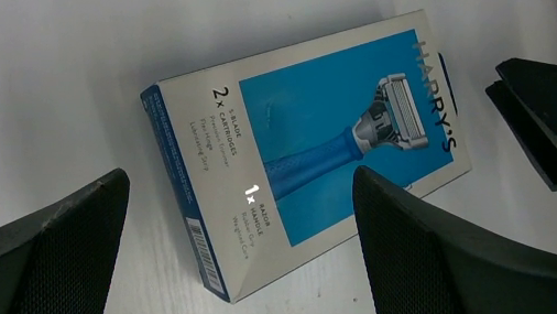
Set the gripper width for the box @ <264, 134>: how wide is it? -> 0.109 meters
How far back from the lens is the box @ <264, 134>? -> 0.222 meters
